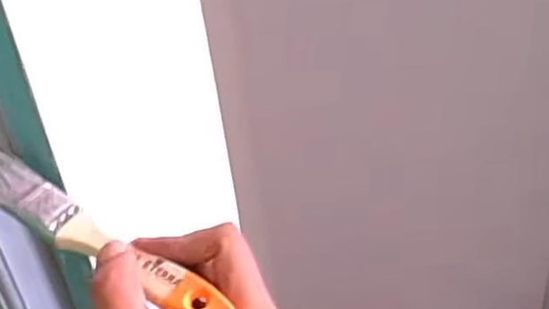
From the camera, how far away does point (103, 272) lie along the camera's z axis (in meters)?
0.286

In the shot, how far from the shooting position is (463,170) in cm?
178.5

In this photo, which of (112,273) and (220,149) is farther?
(220,149)

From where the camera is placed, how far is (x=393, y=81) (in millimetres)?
1888

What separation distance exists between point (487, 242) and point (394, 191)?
13.75 inches

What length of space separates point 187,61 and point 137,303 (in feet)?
0.745

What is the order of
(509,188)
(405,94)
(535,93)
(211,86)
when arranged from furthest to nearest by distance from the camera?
(405,94)
(509,188)
(535,93)
(211,86)

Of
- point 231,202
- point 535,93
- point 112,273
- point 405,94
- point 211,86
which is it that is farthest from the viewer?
point 405,94

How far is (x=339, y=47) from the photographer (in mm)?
1960

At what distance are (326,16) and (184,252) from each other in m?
1.696

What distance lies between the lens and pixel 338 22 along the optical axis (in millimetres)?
1919

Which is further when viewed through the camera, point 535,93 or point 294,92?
point 294,92

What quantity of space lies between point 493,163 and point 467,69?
0.255 meters

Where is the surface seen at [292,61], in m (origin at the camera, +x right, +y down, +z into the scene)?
(0.057, -0.292, 2.046)

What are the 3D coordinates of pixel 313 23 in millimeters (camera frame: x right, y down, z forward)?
(120, -397, 1965)

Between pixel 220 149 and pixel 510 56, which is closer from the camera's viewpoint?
pixel 220 149

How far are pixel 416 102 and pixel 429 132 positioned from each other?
95mm

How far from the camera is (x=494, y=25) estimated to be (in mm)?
1527

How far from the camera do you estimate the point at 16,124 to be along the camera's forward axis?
1.152 feet

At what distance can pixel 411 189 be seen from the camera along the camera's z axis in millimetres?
1969

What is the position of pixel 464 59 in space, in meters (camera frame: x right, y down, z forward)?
(0.495, -0.248, 1.674)

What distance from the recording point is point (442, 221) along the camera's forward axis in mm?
1897

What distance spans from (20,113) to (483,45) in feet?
4.644
